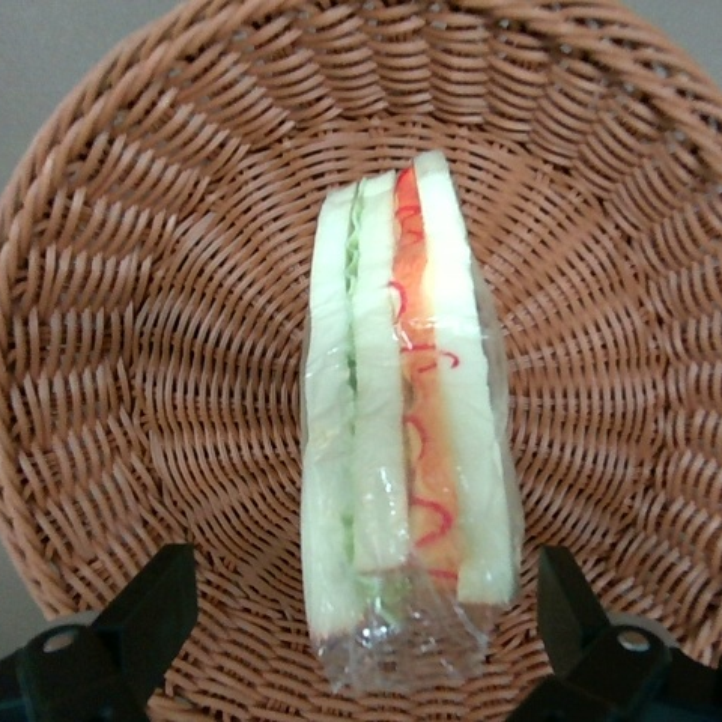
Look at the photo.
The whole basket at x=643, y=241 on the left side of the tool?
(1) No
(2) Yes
(1) No
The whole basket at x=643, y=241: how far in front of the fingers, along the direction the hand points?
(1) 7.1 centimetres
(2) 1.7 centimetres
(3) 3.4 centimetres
(1) 7.1 centimetres
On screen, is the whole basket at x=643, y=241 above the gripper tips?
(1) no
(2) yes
(2) yes
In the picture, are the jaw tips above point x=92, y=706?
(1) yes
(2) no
(1) yes
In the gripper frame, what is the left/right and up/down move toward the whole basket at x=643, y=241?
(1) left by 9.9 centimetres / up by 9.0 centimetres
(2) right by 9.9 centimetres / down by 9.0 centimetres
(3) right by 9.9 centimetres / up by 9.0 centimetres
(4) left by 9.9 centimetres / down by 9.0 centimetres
(3) right by 9.9 centimetres / up by 9.0 centimetres
